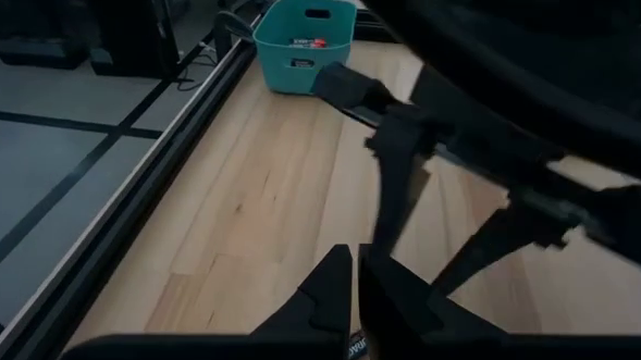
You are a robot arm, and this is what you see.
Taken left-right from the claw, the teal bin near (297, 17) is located 3.9 centimetres left.
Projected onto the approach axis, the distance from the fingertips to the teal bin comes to 42.9 centimetres.
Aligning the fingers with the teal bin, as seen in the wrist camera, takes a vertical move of 12.3 centimetres up.
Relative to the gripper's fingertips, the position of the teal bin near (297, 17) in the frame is higher.
